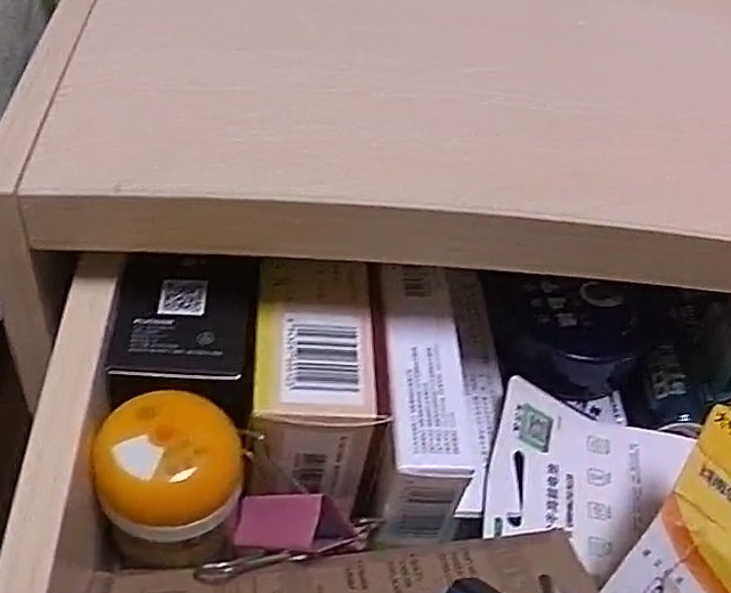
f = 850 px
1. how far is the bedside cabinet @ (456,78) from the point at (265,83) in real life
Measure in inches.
It comes to 2.9 inches.
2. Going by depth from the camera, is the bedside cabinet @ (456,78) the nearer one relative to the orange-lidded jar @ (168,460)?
no
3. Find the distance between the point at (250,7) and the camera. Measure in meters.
0.346 meters, roughly.
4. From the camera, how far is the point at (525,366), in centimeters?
Roughly 31.1 centimeters from the viewpoint.
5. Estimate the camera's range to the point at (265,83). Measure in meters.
It's 0.306 meters away.
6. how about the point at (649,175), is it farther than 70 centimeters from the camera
no
